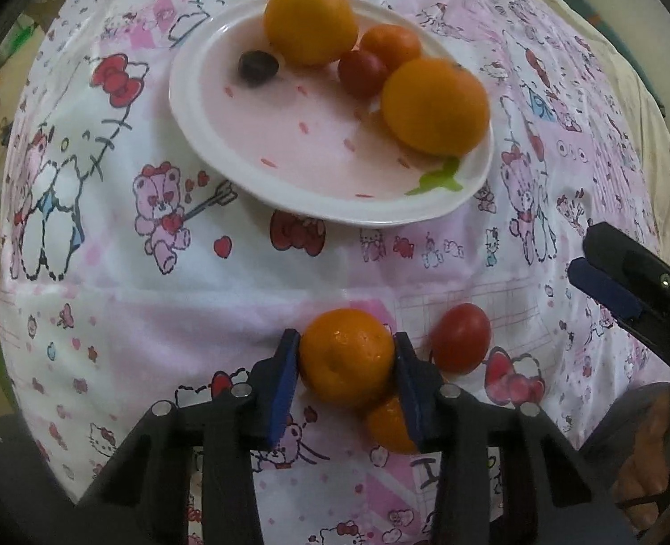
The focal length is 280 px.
how far away is the pink cartoon-print bedspread at [119, 295] from the camera in this shot Roughly 9.3 cm from the viewpoint.
The large orange at [434, 105] is how far from the camera? 11.1 cm.
Need depth of the smaller mandarin at [389, 44] from the camera. Estimated at 12.8 cm.
Is the small mandarin at [346, 356] nearer to the camera than the white plate at [297, 178], or the other way round? The small mandarin is closer.
Could you estimate how far the red tomato at [362, 73] is from the camera? The depth is 13.0 cm.
Taking the point at [267, 104] as the closer one, how much farther is the point at [513, 283]? The point at [513, 283] is farther by 2.4 cm.
I'd like the distance from the camera to the point at [481, 69]. The depth is 17.4 cm.
Estimate the distance between the camera and the point at [260, 317]. The depth is 11.9 cm.
